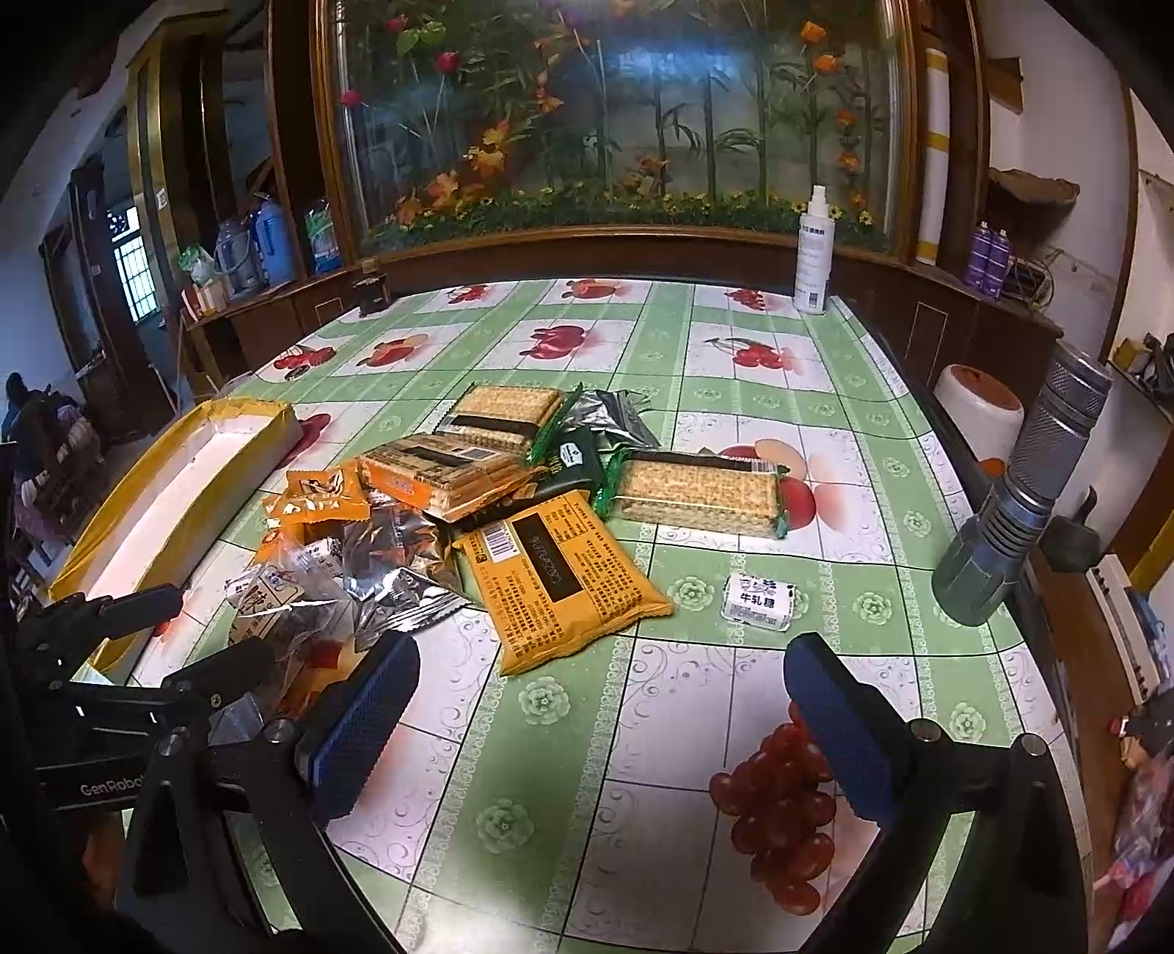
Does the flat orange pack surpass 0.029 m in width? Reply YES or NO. YES
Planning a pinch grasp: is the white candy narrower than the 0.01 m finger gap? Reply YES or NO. NO
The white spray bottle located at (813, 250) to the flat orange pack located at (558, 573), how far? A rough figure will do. ~0.51 m
